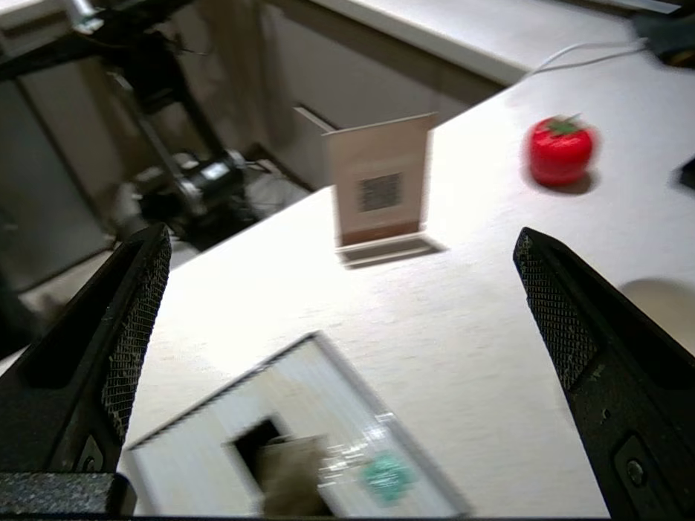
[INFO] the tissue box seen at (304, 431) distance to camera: 26.0 cm
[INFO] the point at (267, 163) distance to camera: 185.1 cm
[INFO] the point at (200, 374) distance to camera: 45.3 cm
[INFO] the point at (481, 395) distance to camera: 42.8 cm
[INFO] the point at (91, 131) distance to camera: 149.1 cm
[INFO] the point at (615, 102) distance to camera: 70.7 cm
